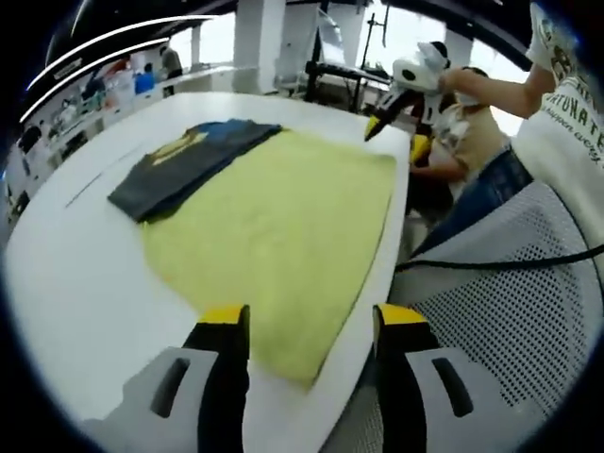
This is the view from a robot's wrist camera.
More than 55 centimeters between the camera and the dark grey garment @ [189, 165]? no
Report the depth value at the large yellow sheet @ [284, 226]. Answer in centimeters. 21.6 centimeters
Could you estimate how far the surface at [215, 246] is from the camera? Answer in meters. 0.189 meters
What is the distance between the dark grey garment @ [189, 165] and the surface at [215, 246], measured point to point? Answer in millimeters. 173 millimeters
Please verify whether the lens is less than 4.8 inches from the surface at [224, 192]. no
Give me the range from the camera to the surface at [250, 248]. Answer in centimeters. 19.2 centimeters
